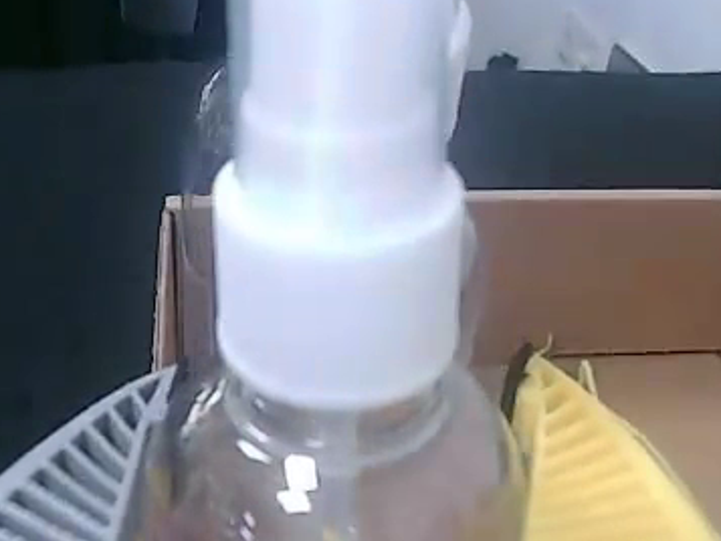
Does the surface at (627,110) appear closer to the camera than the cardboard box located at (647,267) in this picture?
no
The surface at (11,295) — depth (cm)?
Looks like 27.1 cm.
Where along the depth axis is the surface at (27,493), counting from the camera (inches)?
Close to 3.8 in.
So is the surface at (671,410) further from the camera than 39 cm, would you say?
no
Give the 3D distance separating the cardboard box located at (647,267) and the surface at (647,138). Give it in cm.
Approximately 17.7 cm.
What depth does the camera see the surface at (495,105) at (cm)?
Roughly 41.7 cm.
